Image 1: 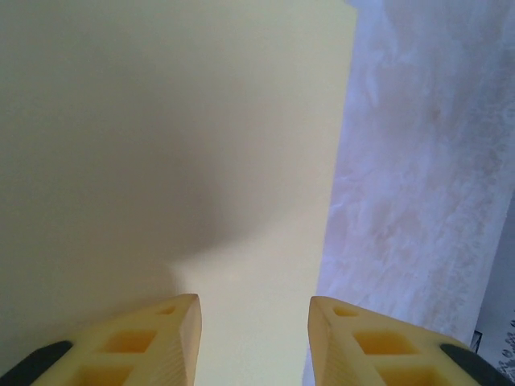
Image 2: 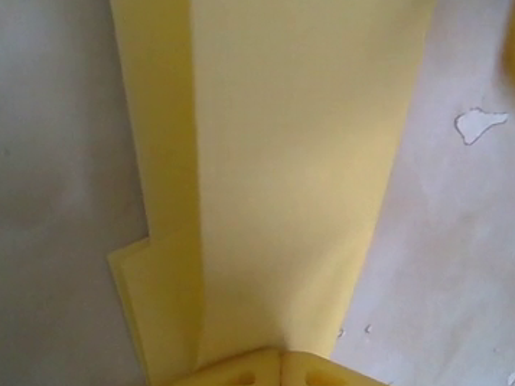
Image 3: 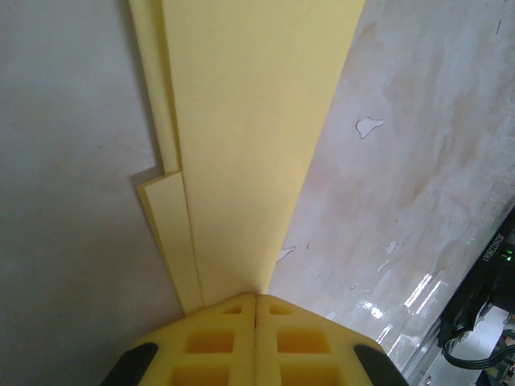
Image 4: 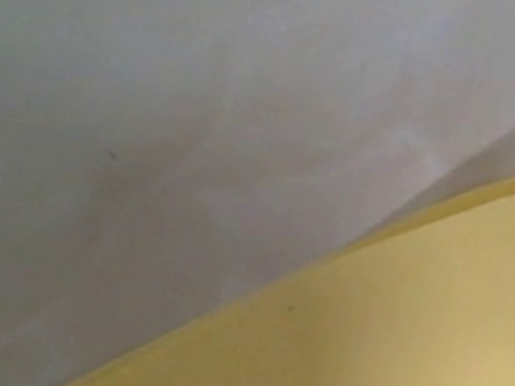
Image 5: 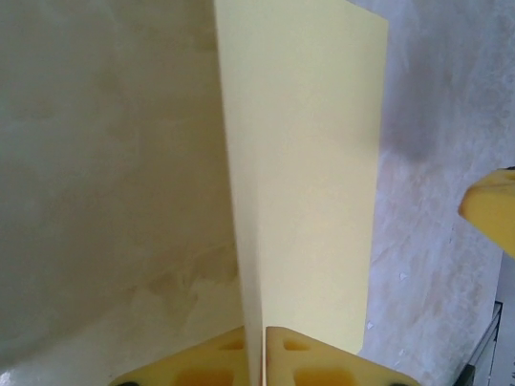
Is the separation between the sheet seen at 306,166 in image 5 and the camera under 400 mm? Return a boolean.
true
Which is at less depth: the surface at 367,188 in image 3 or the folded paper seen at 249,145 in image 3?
folded paper seen at 249,145 in image 3
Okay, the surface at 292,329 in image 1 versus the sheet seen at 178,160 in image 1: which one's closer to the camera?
sheet seen at 178,160 in image 1
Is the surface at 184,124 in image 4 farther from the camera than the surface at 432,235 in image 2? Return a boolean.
false
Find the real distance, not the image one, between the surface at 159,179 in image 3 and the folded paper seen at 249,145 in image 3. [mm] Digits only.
22
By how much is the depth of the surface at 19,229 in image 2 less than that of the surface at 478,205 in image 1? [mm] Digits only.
278
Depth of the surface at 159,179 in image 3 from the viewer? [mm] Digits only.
62
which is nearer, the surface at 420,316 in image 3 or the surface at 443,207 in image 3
surface at 443,207 in image 3
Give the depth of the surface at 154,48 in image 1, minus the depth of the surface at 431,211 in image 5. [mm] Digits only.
-223
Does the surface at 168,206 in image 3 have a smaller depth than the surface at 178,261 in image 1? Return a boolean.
true
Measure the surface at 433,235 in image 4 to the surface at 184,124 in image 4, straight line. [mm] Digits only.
32
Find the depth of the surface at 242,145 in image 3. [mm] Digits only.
70
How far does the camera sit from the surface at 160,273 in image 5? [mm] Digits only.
116
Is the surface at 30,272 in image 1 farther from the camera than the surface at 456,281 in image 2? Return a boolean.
false
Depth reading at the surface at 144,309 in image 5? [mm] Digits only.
113
